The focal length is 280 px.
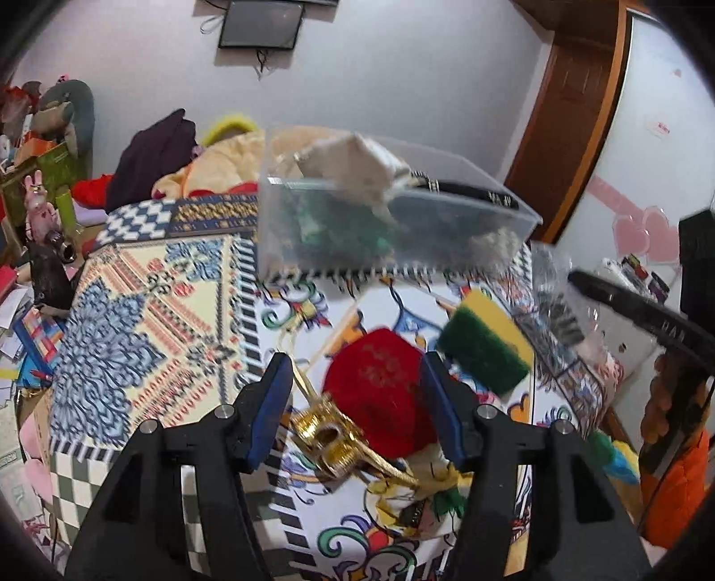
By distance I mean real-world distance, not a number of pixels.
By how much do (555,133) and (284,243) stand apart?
7.746ft

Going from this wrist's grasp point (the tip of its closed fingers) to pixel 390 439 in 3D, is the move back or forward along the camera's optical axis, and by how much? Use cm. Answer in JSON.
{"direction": "back", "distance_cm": 2.3}

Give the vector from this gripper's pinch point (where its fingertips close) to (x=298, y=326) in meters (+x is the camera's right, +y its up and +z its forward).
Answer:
(-0.037, 0.011, 0.037)

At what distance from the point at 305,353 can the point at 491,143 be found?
2.370 m

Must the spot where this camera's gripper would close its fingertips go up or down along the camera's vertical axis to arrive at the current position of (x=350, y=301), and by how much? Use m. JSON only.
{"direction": "up", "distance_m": 0.026}

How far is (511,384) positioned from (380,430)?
0.309 ft

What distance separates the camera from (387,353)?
143 mm

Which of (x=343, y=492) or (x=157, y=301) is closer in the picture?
(x=343, y=492)

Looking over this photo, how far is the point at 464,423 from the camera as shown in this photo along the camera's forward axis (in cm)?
7.1

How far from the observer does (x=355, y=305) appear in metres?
0.191

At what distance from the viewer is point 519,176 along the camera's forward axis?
1.906 meters

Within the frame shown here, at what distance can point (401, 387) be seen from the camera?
124mm

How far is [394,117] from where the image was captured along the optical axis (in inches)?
58.59

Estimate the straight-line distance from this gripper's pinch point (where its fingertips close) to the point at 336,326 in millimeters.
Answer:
47

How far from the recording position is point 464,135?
1.717 meters

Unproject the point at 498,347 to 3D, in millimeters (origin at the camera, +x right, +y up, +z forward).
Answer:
(84, -35, 146)

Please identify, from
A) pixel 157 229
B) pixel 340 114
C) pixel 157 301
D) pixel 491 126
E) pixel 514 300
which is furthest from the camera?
pixel 491 126

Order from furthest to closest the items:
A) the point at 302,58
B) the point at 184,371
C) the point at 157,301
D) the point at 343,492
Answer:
the point at 302,58 > the point at 157,301 > the point at 184,371 > the point at 343,492

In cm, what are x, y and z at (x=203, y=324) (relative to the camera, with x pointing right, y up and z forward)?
(-9.5, -2.2, 15.1)

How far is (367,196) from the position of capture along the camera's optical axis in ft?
0.536

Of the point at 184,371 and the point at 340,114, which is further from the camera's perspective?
the point at 340,114

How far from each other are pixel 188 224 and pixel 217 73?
140.5cm

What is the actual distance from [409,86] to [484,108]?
683mm

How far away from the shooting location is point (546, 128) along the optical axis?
5.033 ft

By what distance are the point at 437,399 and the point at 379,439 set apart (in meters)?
0.037

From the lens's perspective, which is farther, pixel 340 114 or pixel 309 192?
pixel 340 114

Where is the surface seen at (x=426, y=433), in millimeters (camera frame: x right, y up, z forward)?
(32, -67, 112)
